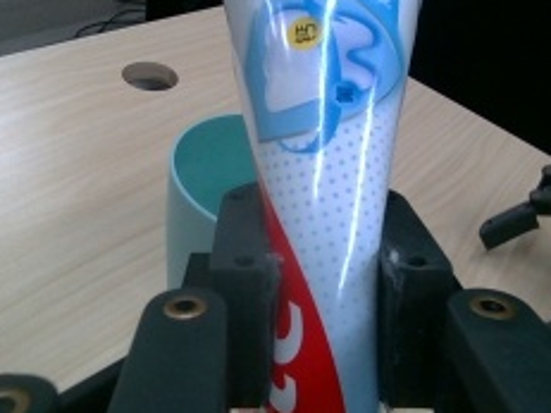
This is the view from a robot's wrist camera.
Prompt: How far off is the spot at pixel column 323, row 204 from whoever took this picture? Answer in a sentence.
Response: From where the picture was taken, the spot at pixel column 323, row 204 is about 0.085 m away.

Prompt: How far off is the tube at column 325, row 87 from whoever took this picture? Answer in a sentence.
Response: From where the picture was taken, the tube at column 325, row 87 is about 0.084 m away.

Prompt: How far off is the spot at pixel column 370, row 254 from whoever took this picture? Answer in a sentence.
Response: From where the picture was taken, the spot at pixel column 370, row 254 is about 0.086 m away.

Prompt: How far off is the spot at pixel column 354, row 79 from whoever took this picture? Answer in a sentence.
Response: From where the picture was taken, the spot at pixel column 354, row 79 is about 0.084 m away.

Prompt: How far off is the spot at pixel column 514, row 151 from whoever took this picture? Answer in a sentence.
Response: From where the picture was taken, the spot at pixel column 514, row 151 is about 0.511 m away.

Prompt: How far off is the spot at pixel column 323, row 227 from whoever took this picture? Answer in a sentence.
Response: From where the picture was taken, the spot at pixel column 323, row 227 is about 0.084 m away.

